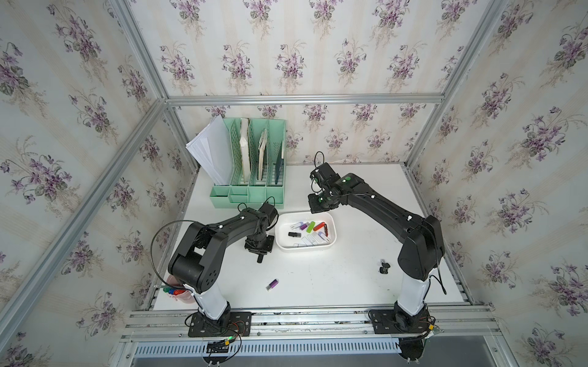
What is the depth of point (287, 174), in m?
1.193
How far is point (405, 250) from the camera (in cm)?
49.1
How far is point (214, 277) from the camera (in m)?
0.491
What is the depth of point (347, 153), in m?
1.245
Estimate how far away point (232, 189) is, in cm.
103.2
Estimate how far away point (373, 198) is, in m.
0.562
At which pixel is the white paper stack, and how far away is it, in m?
(217, 159), 0.994 m
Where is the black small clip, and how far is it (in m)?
(383, 269), 0.861 m
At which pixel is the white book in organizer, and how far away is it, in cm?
(246, 159), 101.1 cm
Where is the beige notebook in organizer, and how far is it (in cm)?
(261, 158), 103.4 cm
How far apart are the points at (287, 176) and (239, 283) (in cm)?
57.7
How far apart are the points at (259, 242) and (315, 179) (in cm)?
29.4
